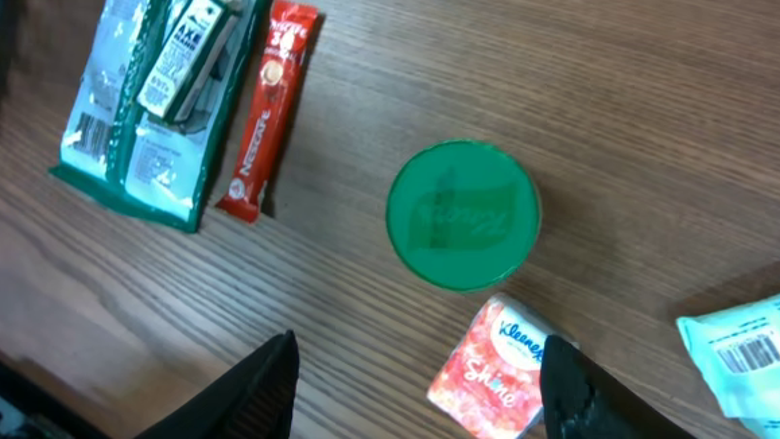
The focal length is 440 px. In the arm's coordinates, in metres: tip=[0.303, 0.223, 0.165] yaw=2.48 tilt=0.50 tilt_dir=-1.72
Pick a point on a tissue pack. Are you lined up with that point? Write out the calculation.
Tissue pack: pixel (488, 365)
Going straight down, the gripper lands at: (476, 280)
Error right in the image ~ -0.001 m
Error up in the image ~ -0.058 m
Image right, in the arm's axes = (cos(yaw), sin(yaw)) = (cos(2.48), sin(2.48)) = (-0.789, 0.614)
Image up, in the arm's axes = (-sin(yaw), cos(yaw)) = (-0.614, -0.789)
Move = error right * image right + error up * image up = -0.001 * (-0.789, 0.614) + (-0.058) * (-0.614, -0.789) = (0.036, 0.045) m
New position = tip + move = (0.303, 0.223) + (0.036, 0.045) = (0.339, 0.268) m
Distance to move = sqrt(0.036**2 + 0.045**2) = 0.058 m
Lined up (within 0.02 m)? 0.058 >= 0.02, so no
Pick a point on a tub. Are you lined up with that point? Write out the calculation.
Tub: pixel (464, 214)
Going straight down, the gripper lands at: (476, 280)
Error right in the image ~ -0.005 m
Error up in the image ~ 0.028 m
Image right, in the arm's axes = (cos(yaw), sin(yaw)) = (cos(2.48), sin(2.48)) = (-0.789, 0.614)
Image up, in the arm's axes = (-sin(yaw), cos(yaw)) = (-0.614, -0.789)
Move = error right * image right + error up * image up = -0.005 * (-0.789, 0.614) + 0.028 * (-0.614, -0.789) = (-0.013, -0.025) m
New position = tip + move = (0.303, 0.223) + (-0.013, -0.025) = (0.290, 0.198) m
Distance to move = sqrt((-0.013)**2 + (-0.025)**2) = 0.028 m
Lined up (within 0.02 m)? 0.028 >= 0.02, so no
